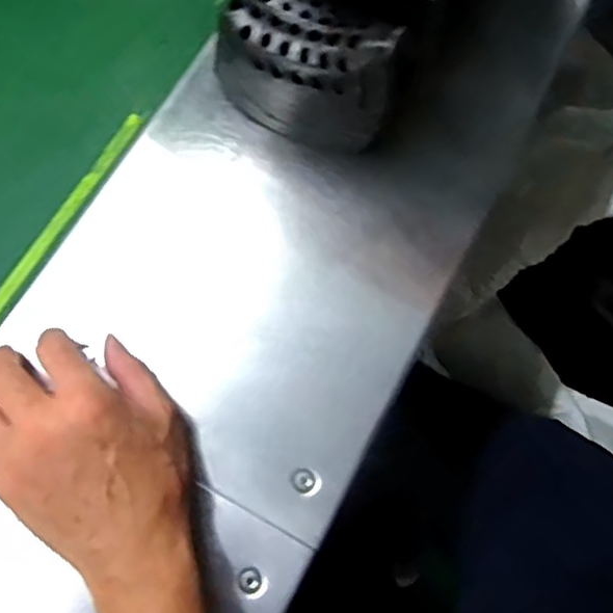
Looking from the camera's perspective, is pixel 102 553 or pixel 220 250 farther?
pixel 220 250

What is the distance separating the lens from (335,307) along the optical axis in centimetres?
43.3

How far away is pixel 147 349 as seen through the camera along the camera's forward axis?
428 millimetres

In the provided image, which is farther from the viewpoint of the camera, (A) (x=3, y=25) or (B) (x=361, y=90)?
(A) (x=3, y=25)

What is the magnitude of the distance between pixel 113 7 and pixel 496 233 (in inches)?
17.21

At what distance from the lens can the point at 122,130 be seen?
0.501m

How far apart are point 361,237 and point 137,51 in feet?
0.836

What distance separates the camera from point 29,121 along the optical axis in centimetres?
51.4

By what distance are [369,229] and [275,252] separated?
6.4cm

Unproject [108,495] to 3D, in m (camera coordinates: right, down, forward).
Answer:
(-0.100, 0.095, 0.343)

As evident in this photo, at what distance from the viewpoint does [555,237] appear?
0.717 m

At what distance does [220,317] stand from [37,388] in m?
0.122

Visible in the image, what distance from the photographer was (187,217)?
0.458 meters

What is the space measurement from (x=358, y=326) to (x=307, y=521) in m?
0.121

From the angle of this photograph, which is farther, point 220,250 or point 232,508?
point 220,250

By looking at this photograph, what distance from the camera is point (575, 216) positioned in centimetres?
70.7

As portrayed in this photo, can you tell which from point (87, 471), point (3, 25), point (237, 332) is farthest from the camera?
point (3, 25)

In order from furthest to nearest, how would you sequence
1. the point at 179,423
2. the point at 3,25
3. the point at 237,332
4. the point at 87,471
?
the point at 3,25, the point at 237,332, the point at 179,423, the point at 87,471

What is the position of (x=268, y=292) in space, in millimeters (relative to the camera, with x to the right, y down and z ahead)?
(-25, -9, 440)

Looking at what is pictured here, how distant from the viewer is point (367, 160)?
1.537ft

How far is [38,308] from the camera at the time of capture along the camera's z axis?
426mm

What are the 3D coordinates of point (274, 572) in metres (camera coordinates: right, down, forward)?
(-0.018, 0.149, 0.382)

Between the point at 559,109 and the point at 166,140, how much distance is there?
1.731 feet
